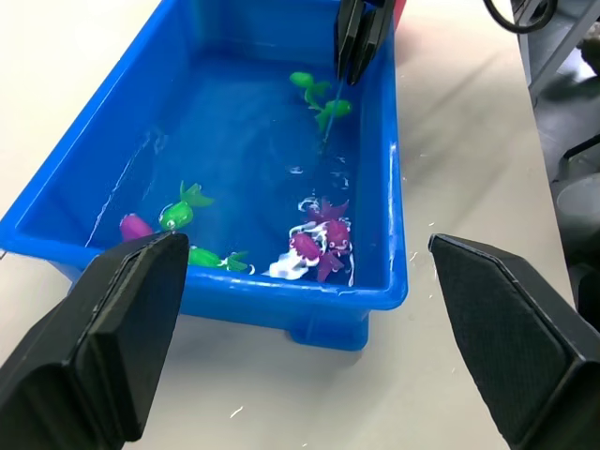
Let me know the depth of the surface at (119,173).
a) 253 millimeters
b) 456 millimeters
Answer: a
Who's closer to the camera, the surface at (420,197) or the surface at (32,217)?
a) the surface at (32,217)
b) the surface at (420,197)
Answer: a
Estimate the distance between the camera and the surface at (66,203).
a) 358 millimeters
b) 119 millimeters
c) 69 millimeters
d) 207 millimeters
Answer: d
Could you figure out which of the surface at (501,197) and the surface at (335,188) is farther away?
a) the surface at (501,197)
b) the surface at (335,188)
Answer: a
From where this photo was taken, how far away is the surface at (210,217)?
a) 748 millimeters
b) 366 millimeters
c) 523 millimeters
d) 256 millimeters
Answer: d
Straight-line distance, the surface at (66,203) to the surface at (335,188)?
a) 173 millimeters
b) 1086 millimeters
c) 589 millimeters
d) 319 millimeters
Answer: a
